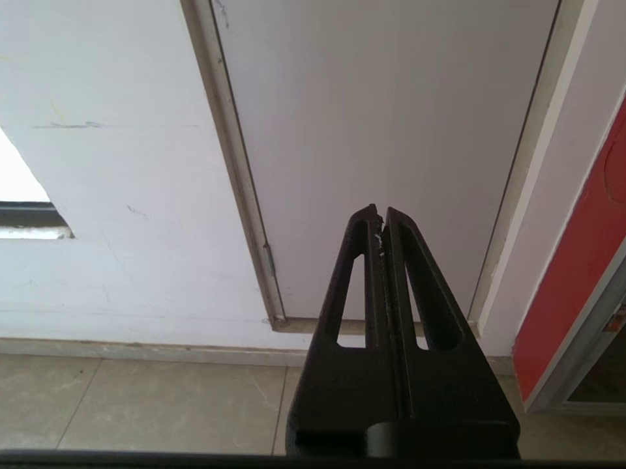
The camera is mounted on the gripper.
1. Looking at this photo, is the white wall @ x=107, y=196 or the white panel @ x=381, y=129 farther from where the picture was taken?
white wall
2. Tell me the distance from the camera to the cabinet @ x=610, y=196. I need it in metres. Just the number.
0.66
3. camera to point x=343, y=30 distance pls
I need it in metres. Just the number.
0.65
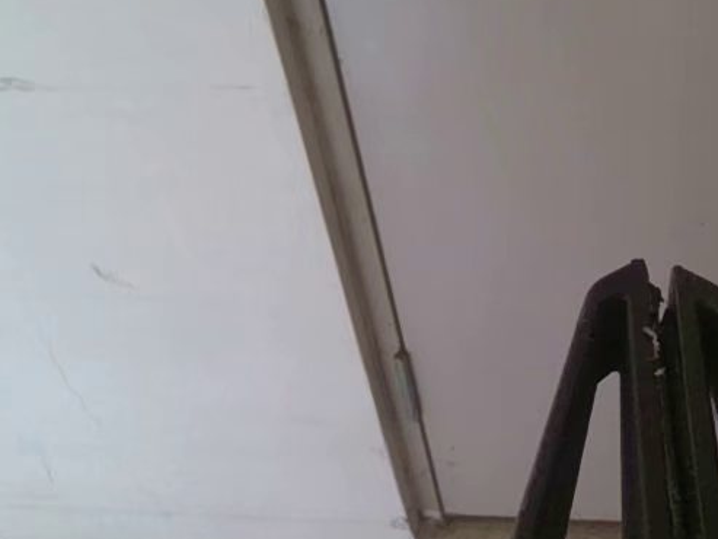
4. Looking at this photo, is point x=48, y=431 or point x=95, y=58 farther from where the picture was taken?
point x=48, y=431
5. Tell me the distance from the camera to the white panel @ x=659, y=95. I need it in metres. Just the number.
0.75
6. camera to point x=586, y=136 distance pls
I need it in metres. Just the number.
0.79
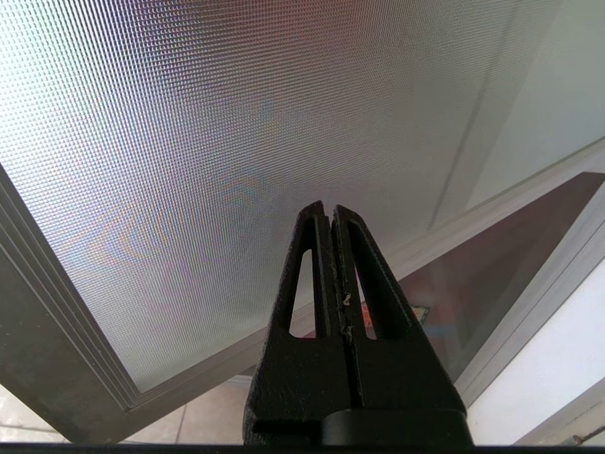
7. Looking at this photo, is point x=223, y=400 or point x=455, y=333 farther from where the picture was taken?
point x=223, y=400
8. Tell me the distance from the camera to point x=4, y=408. I need it in metres. Just the number.
1.10
9. camera to point x=542, y=328 distance pls
I need it in metres. Just the number.
0.73
